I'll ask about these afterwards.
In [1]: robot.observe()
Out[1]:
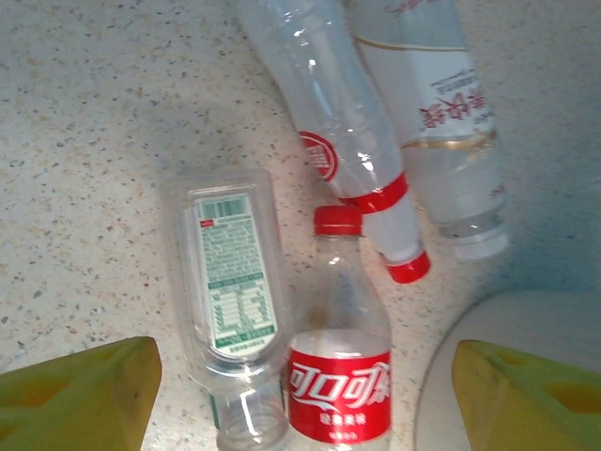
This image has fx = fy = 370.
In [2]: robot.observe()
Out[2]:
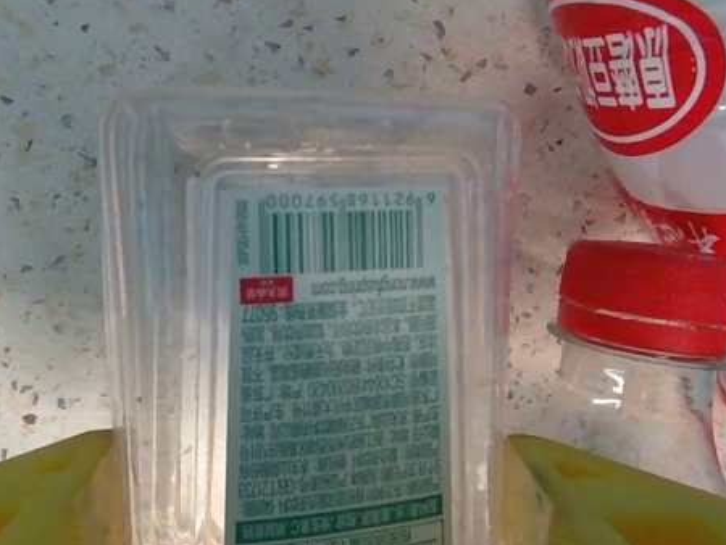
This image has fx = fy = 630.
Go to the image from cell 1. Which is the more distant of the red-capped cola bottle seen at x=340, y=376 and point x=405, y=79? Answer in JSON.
{"estimate": "point x=405, y=79"}
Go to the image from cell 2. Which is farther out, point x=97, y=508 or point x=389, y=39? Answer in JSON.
{"estimate": "point x=389, y=39"}
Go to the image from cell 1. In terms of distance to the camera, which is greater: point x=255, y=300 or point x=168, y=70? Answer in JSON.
{"estimate": "point x=168, y=70"}
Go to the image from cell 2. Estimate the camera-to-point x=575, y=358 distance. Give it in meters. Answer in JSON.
{"estimate_m": 0.125}
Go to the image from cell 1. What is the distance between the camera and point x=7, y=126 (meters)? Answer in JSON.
{"estimate_m": 0.191}
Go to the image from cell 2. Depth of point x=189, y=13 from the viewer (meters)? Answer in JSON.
{"estimate_m": 0.117}
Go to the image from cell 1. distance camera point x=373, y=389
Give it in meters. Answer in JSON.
{"estimate_m": 0.194}
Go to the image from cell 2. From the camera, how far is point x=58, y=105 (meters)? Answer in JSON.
{"estimate_m": 0.112}
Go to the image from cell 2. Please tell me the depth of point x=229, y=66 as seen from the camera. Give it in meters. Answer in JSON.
{"estimate_m": 0.121}
